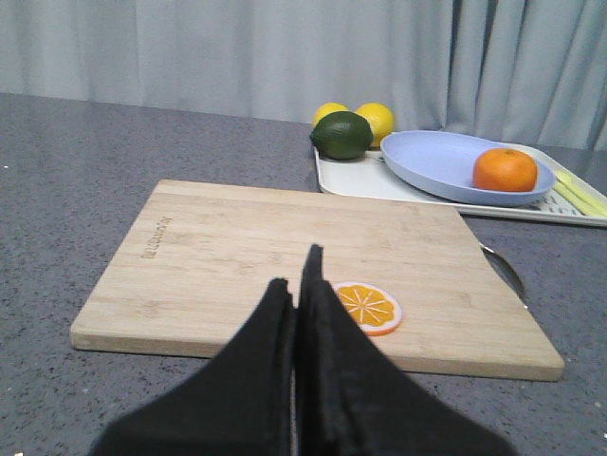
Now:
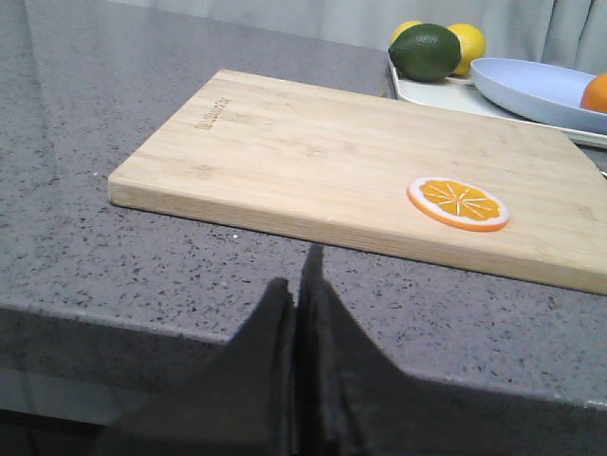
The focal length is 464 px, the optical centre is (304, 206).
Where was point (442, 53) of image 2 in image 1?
[355, 137]
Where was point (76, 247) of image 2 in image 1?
[49, 399]
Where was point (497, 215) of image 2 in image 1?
[392, 317]
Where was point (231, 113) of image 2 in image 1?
[172, 234]
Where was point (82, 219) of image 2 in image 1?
[51, 369]
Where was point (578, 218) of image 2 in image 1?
[456, 307]
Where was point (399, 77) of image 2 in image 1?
[322, 159]
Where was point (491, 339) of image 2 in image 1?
hidden
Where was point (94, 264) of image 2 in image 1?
[66, 414]
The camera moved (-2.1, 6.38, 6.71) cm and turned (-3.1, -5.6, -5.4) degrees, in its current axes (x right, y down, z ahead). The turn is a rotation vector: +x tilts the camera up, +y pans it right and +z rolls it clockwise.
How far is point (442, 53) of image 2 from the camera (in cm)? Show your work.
Same point in image 1: (355, 137)
Lens distortion: small
With the camera's turn undone = (355, 137) rotated by (3.1, 5.6, 5.4) degrees = (410, 117)
Parallax in y = 117 − 53 = 64 px
Pixels from centre = 117 − 206 = -89 px
Depth = (focal length × move down − pixels from centre × move ahead) / parallax = (464 × 6.38 − (-89) × 6.71) / 64 = (2960.32 − (-597.19)) / 64 = 3557.51 / 64 = 55.6 cm
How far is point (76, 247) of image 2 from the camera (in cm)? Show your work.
Same point in image 1: (49, 399)
Lens distortion: small
With the camera's turn undone = (49, 399) rotated by (3.1, 5.6, 5.4) degrees = (95, 341)
Parallax in y = 341 − 247 = 94 px
Pixels from centre = 341 − 206 = 135 px
Depth = (focal length × move down − pixels from centre × move ahead) / parallax = (464 × 6.38 − 135 × 6.71) / 94 = (2960.32 − 905.85) / 94 = 2054.47 / 94 = 21.9 cm
